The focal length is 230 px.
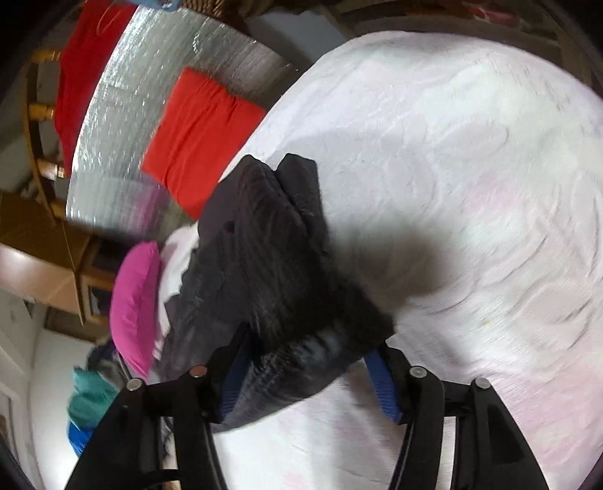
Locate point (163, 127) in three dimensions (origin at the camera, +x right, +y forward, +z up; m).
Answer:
(-0.458, 0.547, 0.445)

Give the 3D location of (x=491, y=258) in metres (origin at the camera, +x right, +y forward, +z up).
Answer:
(0.099, 0.094, 0.003)

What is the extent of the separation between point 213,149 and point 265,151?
10.99 inches

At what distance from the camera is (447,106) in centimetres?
12.3

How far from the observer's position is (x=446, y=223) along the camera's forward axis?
0.387 ft

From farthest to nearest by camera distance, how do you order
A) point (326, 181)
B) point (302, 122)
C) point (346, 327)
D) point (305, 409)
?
point (302, 122), point (326, 181), point (305, 409), point (346, 327)

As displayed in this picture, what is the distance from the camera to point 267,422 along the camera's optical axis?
7.39 inches

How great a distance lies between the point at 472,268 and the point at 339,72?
323 millimetres

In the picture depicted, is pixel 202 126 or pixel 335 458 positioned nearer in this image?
pixel 335 458

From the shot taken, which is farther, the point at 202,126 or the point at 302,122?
the point at 202,126

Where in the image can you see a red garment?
(87, 64)

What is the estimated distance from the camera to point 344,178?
0.628 ft

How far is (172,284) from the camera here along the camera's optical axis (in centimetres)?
52.9

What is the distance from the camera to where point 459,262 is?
10.8 centimetres

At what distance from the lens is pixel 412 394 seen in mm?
67

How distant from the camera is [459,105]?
11.5 centimetres

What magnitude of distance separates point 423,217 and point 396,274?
4.0 centimetres

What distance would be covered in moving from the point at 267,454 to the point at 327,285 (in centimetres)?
19.7
